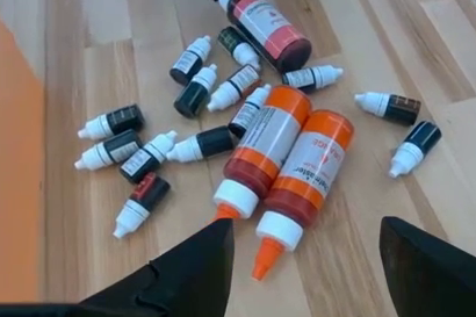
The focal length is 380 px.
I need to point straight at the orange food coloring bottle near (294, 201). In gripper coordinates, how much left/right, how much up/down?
Right 0.1 centimeters, down 4.1 centimeters
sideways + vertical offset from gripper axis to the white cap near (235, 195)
Left 3.6 centimeters, down 4.0 centimeters
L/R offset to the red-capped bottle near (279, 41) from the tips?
Left 0.8 centimeters
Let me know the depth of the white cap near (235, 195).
Roughly 23.8 centimeters
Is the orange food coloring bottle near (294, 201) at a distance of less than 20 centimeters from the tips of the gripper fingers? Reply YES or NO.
YES
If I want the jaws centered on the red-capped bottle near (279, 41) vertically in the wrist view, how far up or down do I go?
Up 5.1 centimeters
